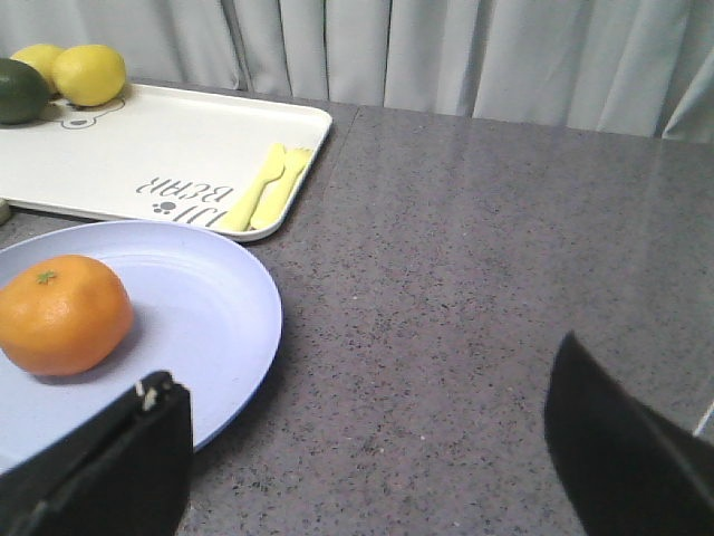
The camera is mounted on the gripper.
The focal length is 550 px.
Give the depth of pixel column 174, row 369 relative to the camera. 34.9 centimeters.
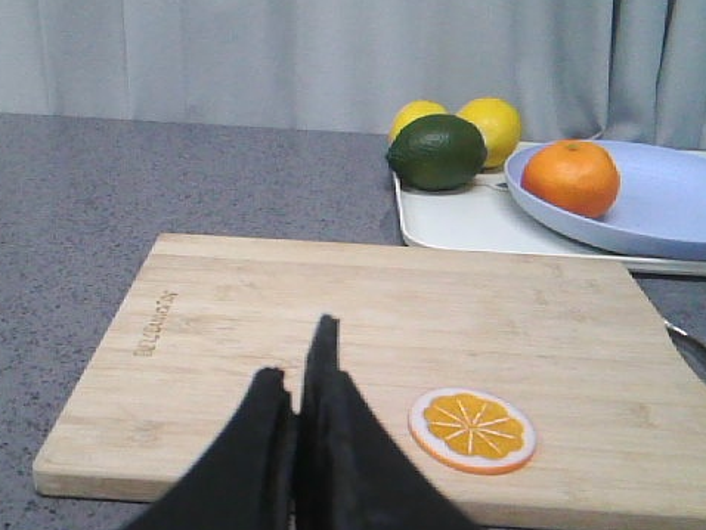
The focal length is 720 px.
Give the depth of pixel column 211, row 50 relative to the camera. 77.4 centimeters.
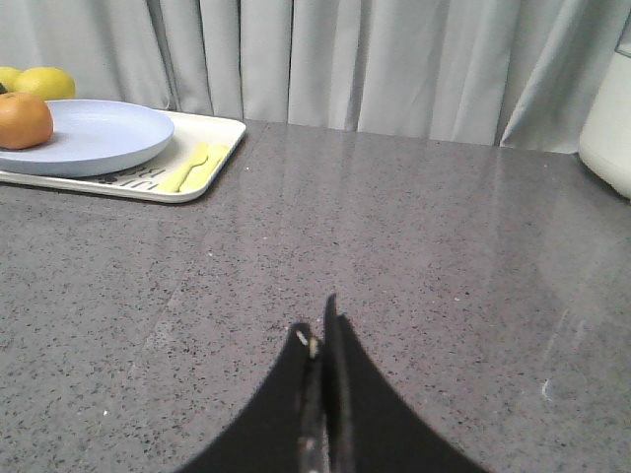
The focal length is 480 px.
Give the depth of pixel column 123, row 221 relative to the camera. 46.0 centimeters.
